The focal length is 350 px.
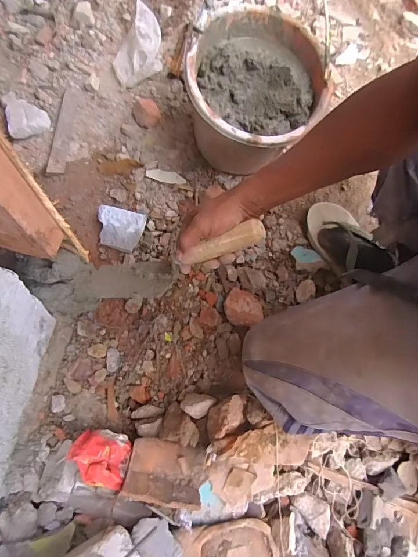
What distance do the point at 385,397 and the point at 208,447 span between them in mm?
281

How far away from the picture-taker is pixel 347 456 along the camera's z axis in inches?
23.40

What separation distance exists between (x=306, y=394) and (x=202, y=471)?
21.2cm

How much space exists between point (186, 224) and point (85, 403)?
1.136 ft

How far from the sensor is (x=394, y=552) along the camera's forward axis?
52.6 cm

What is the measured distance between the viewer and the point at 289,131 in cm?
56.4

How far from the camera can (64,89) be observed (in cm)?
77.4

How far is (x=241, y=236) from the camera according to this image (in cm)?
44.5

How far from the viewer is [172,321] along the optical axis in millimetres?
636

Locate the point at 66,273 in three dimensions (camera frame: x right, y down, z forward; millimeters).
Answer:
(-239, -8, 587)

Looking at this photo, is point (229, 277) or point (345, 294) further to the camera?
point (229, 277)

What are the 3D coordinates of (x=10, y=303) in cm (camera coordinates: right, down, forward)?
(-25.8, 3.3, 45.4)

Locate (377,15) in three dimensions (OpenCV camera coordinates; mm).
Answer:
(442, -693, 922)

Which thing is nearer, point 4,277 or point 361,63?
point 4,277

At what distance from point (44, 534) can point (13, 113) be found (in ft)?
2.515

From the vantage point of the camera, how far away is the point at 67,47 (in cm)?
82.2

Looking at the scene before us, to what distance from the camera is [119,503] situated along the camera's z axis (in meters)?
0.533

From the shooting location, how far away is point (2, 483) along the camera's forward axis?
1.658 feet

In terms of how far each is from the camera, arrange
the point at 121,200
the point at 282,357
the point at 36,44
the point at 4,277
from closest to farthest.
the point at 4,277
the point at 282,357
the point at 121,200
the point at 36,44

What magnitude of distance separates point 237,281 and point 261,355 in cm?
18.6

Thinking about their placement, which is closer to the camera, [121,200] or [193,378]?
[193,378]

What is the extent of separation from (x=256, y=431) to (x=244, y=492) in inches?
3.64

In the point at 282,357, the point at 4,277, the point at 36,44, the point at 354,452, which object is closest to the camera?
the point at 4,277
